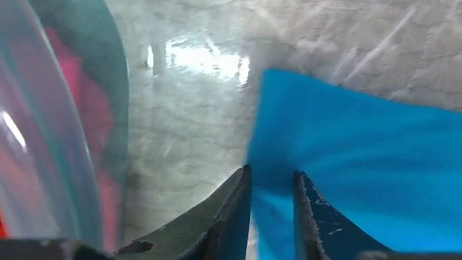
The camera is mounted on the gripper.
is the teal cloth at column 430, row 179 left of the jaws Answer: No.
